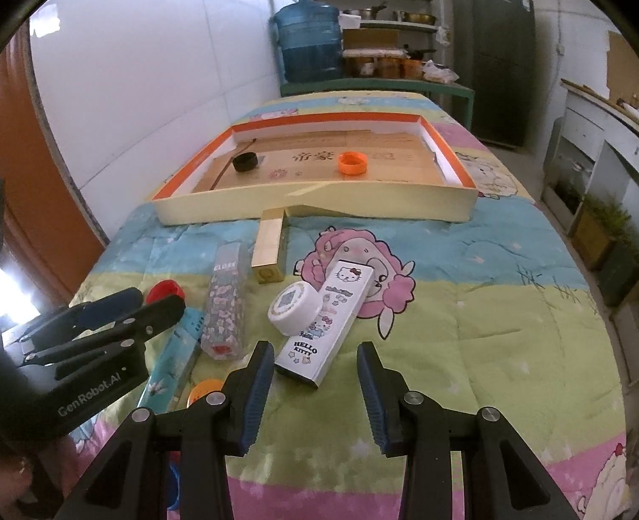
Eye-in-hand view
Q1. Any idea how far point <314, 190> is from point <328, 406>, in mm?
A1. roughly 149 mm

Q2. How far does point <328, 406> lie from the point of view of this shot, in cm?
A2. roughly 11.1 cm

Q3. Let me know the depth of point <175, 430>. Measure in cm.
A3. roughly 5.9 cm

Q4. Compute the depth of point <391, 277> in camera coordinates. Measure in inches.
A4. roughly 6.4 in

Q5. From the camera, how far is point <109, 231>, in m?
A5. roughly 0.255 m

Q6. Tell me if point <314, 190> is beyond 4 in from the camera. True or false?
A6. true

